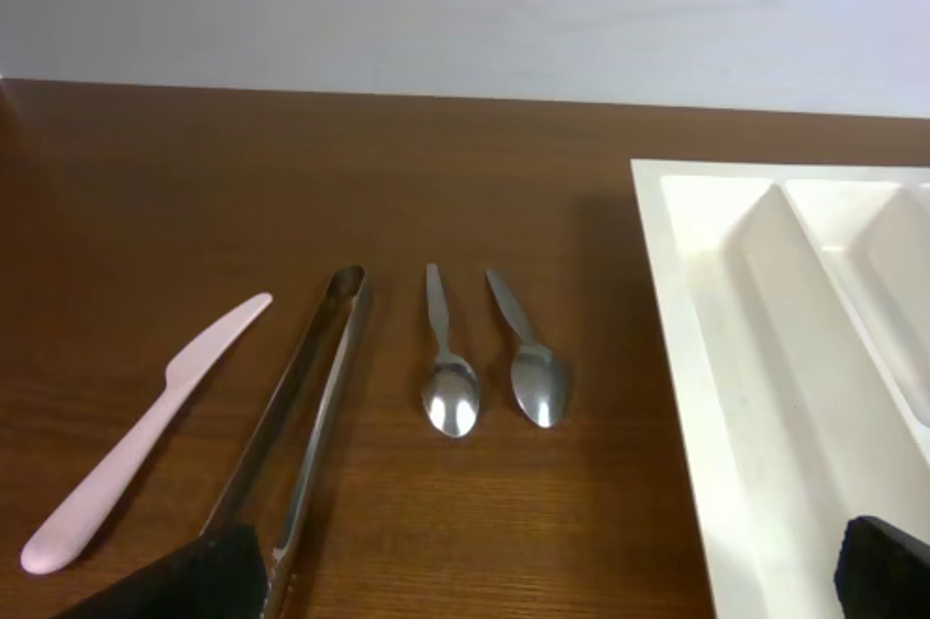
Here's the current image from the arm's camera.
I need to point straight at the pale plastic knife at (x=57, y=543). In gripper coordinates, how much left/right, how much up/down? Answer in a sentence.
It's 196 mm to the left and 104 mm down.
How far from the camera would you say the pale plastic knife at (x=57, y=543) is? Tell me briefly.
236 mm or so.
